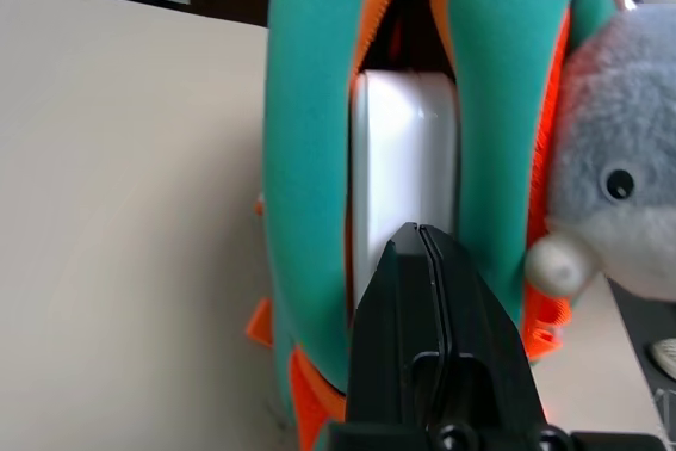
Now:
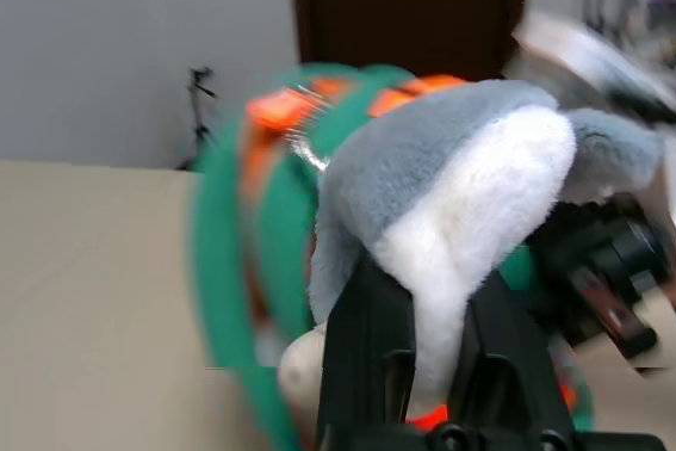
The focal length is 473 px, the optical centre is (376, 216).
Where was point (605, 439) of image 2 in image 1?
on the gripper
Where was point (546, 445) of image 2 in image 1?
on the gripper
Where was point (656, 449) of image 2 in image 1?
on the gripper
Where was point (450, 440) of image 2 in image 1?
on the gripper
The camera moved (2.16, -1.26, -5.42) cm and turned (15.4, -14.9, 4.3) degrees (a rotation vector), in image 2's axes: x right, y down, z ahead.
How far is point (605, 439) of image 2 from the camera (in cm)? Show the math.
Match in image 1: it moves with the camera, so can't triangulate
Depth by eye ~ 6.4 cm
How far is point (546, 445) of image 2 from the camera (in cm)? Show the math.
Match in image 1: it moves with the camera, so can't triangulate
Depth by eye ~ 6.4 cm
